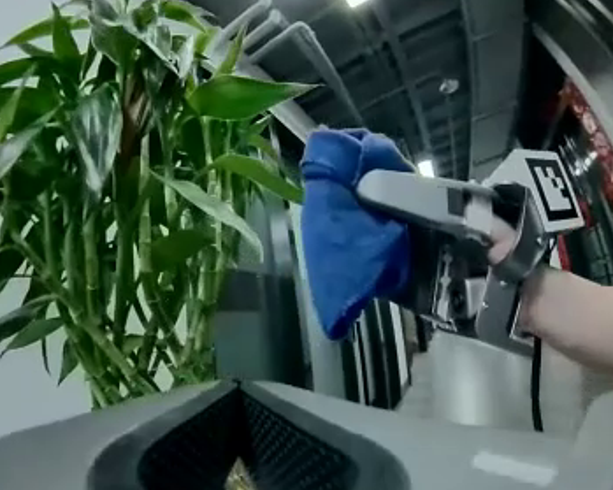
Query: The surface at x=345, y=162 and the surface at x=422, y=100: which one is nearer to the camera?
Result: The surface at x=345, y=162
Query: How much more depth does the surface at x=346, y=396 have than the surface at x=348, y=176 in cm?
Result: 161 centimeters
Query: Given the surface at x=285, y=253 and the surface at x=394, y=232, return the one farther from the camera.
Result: The surface at x=285, y=253
